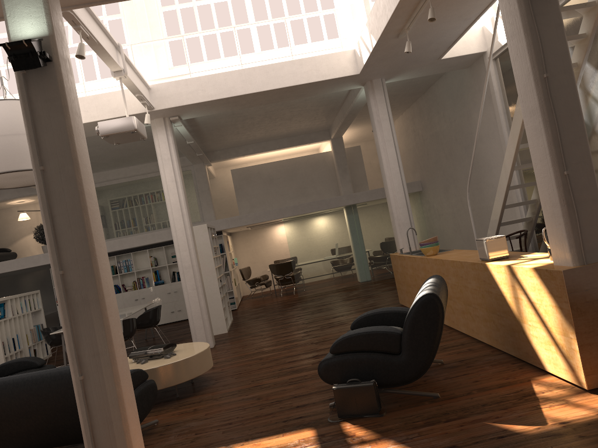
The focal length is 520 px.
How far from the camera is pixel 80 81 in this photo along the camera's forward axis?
37.3 ft

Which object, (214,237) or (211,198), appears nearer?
(214,237)

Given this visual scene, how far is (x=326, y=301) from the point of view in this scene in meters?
14.6

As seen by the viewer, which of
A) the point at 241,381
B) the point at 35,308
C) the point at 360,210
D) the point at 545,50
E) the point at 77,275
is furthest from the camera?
the point at 360,210

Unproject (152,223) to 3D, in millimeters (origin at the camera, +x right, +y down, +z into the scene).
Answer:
(-4928, -10, 17377)

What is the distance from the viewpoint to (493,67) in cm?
1074

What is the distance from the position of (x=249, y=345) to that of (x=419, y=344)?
18.6 ft

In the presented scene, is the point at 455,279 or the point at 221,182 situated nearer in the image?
the point at 455,279

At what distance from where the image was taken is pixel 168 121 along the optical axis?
1106 centimetres

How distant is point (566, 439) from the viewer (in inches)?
159

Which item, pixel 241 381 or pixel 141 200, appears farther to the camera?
pixel 141 200

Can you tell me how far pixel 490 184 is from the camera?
39.2 feet

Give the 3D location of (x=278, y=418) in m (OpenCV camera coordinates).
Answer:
(-0.23, 2.19, 5.82)

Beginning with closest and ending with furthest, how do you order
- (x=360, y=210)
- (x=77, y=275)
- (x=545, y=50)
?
(x=77, y=275) < (x=545, y=50) < (x=360, y=210)

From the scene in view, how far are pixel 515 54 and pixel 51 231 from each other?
477 cm

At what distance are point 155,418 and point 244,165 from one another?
15493 millimetres

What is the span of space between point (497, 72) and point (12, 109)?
8990mm

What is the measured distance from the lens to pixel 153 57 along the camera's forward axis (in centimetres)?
1136

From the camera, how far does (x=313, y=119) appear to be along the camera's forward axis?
1566 centimetres

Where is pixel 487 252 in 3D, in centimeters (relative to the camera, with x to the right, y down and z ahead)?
(241, 36, 660)

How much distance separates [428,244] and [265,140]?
9.57 m

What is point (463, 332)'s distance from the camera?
7.89m

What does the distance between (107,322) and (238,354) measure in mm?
5326
